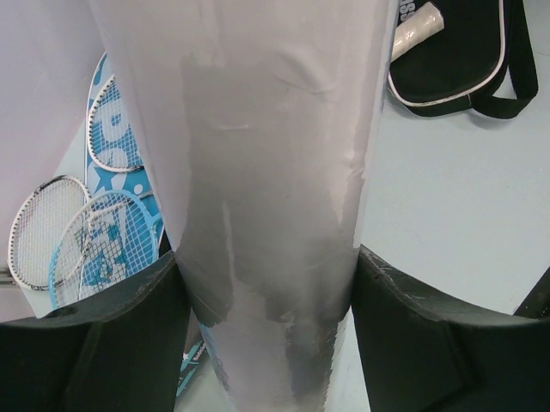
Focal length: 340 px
**If the two objects were slid sideways until they lined up along the camera's line of sight, which would block the other from view, the white racket handle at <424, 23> or the white tube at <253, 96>? Format: JSON**
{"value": "the white tube"}

**Suppose the white racket handle and the white tube switched positions. On which side of the white tube would the white racket handle then be, right or left? Format: JSON**
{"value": "left"}

**Starting from the centre of the picture, which direction leads away from the white racket handle, right or left? Format: JSON**
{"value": "left"}

**Suppose the picture is shown in a mirror. Does the black cover at <448, 64> then appear on the left? Format: JSON**
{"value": "yes"}

**If the black cover at <448, 64> were pushed sideways toward the image's nearest edge, would it go left or right? Format: JSON**
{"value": "right"}

